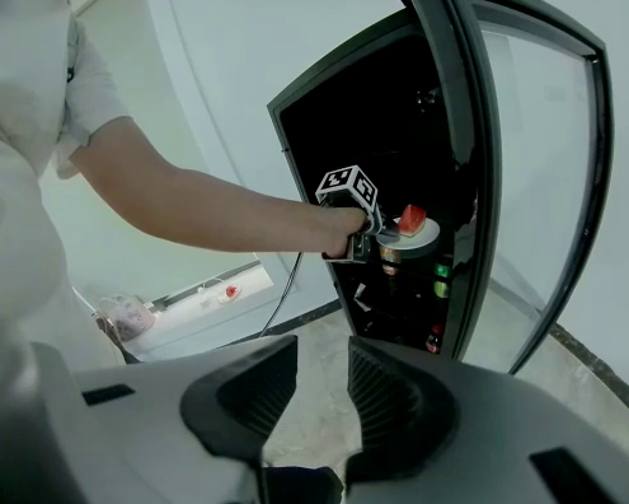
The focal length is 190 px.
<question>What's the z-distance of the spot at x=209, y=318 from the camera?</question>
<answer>About 38.7 inches</answer>
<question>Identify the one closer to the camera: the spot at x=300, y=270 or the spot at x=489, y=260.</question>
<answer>The spot at x=489, y=260</answer>
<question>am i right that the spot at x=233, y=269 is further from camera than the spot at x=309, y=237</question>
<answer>Yes</answer>
